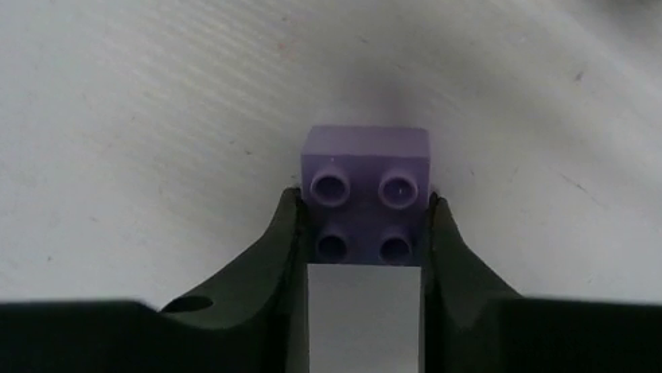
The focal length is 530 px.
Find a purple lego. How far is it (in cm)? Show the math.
Pixel: (363, 173)
Opposite edges: (363, 262), (366, 126)
Apparent size = √((366 - 363)² + (262 - 126)²) = 136 px
Real size ≈ 3.5 cm
Depth = focal length × real size / apparent size = 530 × 3.5 / 136 = 13.6 cm
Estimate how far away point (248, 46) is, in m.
0.13
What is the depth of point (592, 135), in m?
0.14
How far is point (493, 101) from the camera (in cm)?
14.0
